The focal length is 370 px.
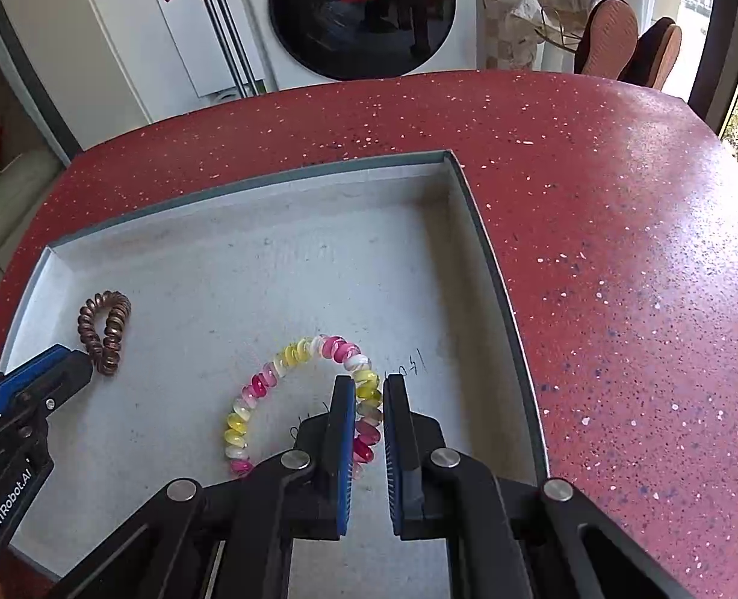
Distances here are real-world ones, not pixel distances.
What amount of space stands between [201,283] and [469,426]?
15.6 cm

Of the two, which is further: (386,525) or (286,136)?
(286,136)

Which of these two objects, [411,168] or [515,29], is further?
[515,29]

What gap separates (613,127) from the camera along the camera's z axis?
233 mm

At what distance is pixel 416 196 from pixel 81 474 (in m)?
0.244

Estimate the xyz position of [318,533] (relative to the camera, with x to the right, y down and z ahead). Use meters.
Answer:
(-0.010, 0.045, 0.061)

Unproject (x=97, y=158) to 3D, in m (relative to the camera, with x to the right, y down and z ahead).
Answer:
(-0.329, -0.171, 0.336)

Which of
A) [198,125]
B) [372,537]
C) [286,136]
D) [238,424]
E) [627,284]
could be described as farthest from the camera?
[198,125]

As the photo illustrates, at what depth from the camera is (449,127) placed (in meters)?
0.247

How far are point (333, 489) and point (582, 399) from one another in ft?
0.397

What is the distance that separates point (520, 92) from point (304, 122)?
190 millimetres

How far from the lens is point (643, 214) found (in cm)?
18.4

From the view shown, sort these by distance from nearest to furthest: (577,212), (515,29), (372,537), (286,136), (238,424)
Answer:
(372,537)
(238,424)
(577,212)
(286,136)
(515,29)

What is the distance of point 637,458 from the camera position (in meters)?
0.118

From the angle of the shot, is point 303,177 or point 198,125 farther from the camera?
point 198,125

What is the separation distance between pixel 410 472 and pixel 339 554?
0.078 m

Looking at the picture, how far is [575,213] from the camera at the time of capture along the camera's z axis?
0.190 metres

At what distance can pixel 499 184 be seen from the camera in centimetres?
21.0

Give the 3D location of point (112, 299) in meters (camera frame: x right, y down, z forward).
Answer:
(-0.154, 0.001, 0.184)

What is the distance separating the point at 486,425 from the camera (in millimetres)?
133

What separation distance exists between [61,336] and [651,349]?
0.358 metres

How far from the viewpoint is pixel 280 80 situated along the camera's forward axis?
3.132ft

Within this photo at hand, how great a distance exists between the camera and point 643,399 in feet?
0.427
